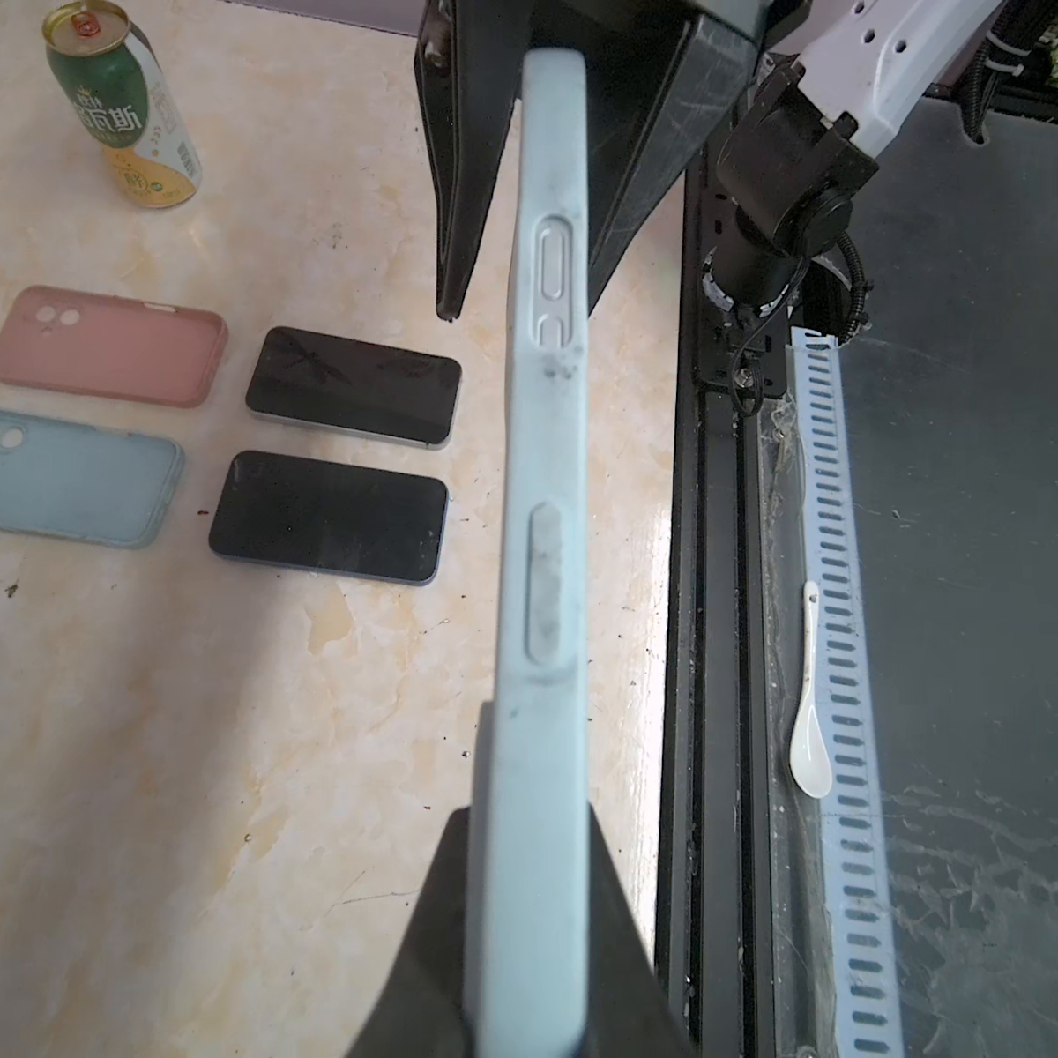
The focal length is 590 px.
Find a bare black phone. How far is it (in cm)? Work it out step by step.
Location: (301, 512)
Endpoints: (219, 500), (442, 534)
Apparent span = sqrt((442 - 219)^2 + (534 - 500)^2) = 226 px
Actual span: about 14.7 cm
Distance from the camera = focal length * actual span / apparent span = 590 * 14.7 / 226 = 38.4 cm
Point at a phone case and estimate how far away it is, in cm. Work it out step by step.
Location: (24, 472)
Endpoints: (40, 533), (59, 420)
Apparent span = sqrt((59 - 40)^2 + (533 - 420)^2) = 115 px
Actual span: about 7.6 cm
Distance from the camera = focal length * actual span / apparent span = 590 * 7.6 / 115 = 39.0 cm
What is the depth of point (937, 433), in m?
0.465
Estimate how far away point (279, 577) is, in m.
0.381
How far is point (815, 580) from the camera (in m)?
0.407
